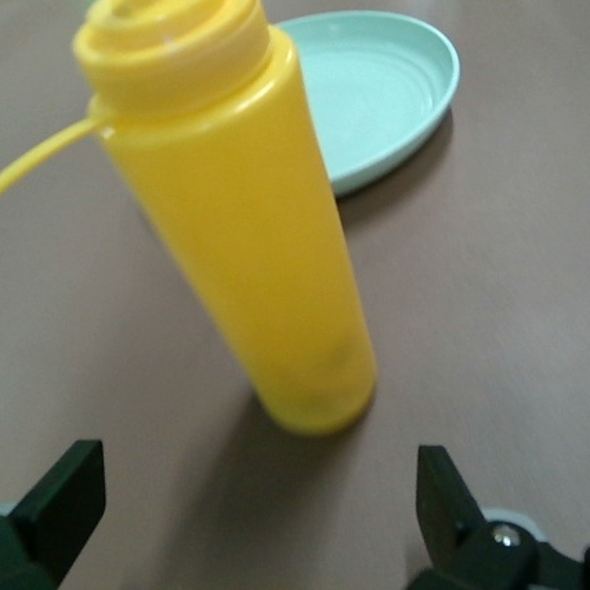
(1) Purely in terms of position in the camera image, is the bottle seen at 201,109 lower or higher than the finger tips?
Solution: Higher
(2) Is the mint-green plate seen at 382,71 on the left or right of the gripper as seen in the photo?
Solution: right
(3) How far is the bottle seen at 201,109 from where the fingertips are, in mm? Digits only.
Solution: 109
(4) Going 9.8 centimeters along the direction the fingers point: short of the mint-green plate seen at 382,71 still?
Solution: Yes
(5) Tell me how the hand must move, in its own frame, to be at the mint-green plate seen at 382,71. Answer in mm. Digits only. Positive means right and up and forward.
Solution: 65, 160, 201
